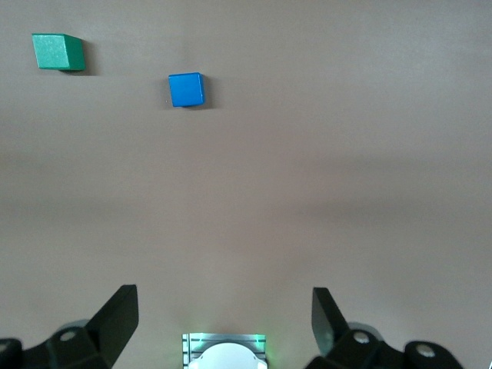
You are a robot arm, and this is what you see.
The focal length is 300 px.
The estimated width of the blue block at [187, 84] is 5 centimeters.
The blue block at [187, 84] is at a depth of 46 centimeters.
